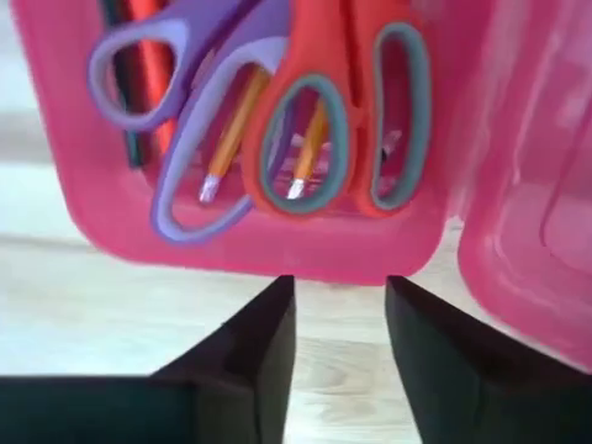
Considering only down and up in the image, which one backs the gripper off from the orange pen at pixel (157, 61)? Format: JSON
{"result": "down"}
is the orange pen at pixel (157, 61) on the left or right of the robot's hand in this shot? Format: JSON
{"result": "left"}
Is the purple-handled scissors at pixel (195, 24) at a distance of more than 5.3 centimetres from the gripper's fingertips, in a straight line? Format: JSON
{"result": true}
